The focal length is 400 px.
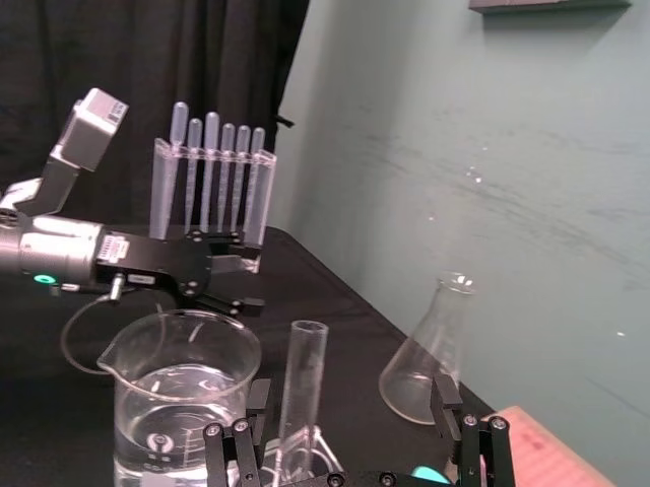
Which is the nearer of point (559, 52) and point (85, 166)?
point (85, 166)

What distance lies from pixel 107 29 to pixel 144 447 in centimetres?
105.0

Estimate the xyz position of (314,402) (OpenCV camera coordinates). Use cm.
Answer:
(-0.7, 8.1, 20.7)

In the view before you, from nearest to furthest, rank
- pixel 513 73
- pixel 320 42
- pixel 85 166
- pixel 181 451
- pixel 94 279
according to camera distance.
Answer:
pixel 181 451
pixel 85 166
pixel 94 279
pixel 513 73
pixel 320 42

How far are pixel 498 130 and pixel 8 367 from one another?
2.558 feet

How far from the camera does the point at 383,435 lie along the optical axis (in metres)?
0.388

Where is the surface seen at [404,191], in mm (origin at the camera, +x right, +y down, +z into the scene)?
(181, -130, 935)

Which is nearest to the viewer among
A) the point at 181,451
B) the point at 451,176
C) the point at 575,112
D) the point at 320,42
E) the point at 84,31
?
the point at 181,451

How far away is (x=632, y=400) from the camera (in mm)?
539

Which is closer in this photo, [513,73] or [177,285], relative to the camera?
[177,285]

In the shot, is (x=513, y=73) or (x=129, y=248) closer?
(x=129, y=248)

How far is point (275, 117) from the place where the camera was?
1186 mm

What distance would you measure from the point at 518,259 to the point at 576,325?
13.9 cm

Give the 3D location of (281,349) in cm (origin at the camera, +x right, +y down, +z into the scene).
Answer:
(-5.4, 12.3, 47.9)

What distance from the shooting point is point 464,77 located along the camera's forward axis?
2.591ft

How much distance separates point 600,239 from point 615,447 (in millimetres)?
293

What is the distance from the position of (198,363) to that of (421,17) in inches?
34.95

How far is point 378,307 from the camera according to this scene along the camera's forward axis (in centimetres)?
101.3

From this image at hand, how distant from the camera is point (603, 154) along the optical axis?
0.576 meters

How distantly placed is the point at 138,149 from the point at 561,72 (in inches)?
38.86

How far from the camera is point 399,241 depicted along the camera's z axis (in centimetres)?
95.0

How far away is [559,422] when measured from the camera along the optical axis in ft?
2.045

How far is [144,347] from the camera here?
28.1 centimetres
